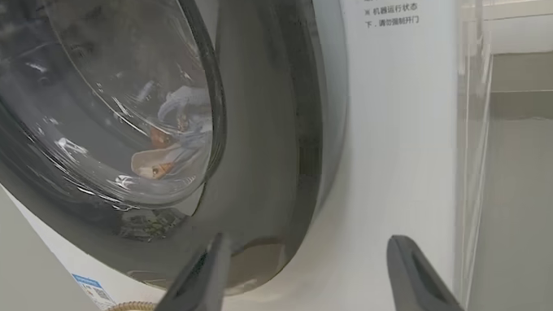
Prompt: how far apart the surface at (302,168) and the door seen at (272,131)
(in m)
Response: 0.027 m

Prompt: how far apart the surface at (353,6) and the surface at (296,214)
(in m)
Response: 0.121 m

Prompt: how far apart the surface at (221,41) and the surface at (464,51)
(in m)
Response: 0.128 m

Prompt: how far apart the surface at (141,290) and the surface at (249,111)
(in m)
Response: 0.389 m

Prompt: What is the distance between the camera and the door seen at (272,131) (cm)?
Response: 21.8 cm

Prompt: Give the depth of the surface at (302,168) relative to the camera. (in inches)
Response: 8.8 in

